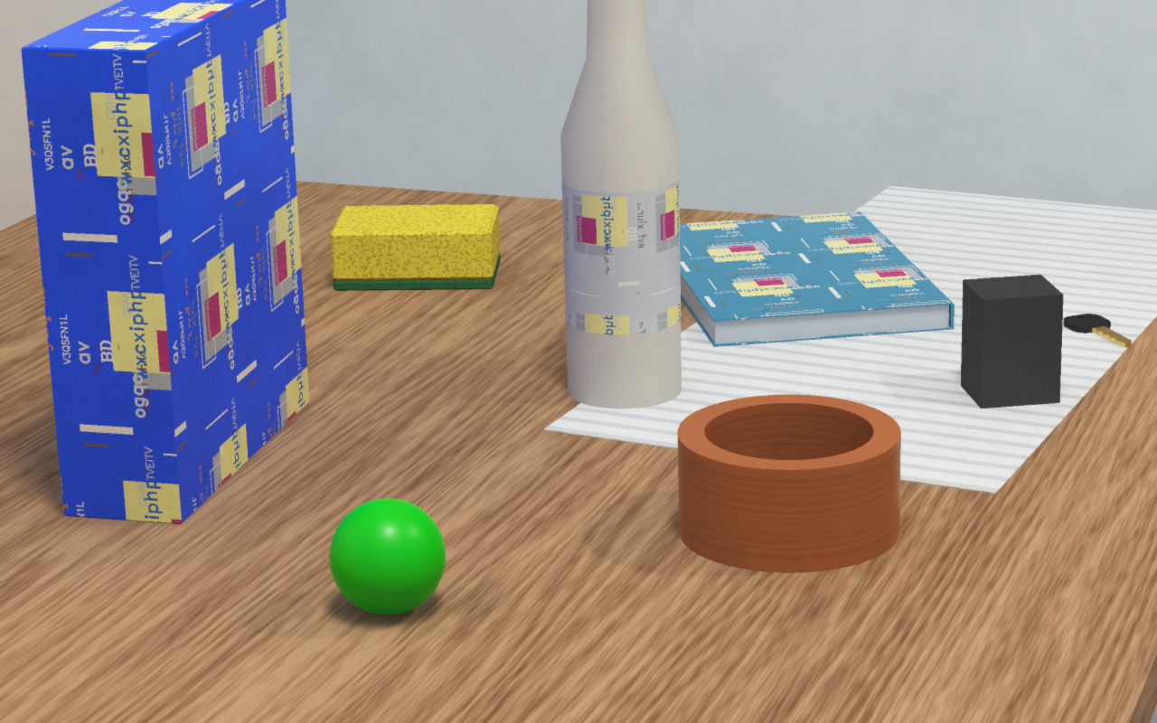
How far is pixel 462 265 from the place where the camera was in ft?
5.223

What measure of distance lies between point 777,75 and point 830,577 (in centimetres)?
85.7

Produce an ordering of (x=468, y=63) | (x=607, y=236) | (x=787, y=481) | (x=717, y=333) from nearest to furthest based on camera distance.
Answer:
(x=787, y=481), (x=607, y=236), (x=717, y=333), (x=468, y=63)

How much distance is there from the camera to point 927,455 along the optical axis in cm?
130.9

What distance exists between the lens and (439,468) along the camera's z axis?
4.298ft

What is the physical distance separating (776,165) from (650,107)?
653 millimetres

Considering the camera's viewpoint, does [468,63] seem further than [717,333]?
Yes

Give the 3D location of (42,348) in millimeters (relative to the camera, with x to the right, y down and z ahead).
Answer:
(-301, -7, 1509)

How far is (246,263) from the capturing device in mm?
1309

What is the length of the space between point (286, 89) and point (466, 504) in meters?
0.241

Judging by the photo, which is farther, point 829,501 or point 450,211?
point 450,211

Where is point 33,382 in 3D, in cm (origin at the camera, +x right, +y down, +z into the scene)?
(-29.4, 1.1, 145.2)

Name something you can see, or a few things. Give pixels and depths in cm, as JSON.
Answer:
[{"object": "book", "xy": [804, 281], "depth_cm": 154.0}]

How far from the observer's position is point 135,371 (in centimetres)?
122.8

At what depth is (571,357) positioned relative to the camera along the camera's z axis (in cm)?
139.5

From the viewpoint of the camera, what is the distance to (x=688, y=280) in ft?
5.076

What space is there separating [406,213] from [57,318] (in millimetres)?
424

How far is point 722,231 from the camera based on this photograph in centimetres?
164.5
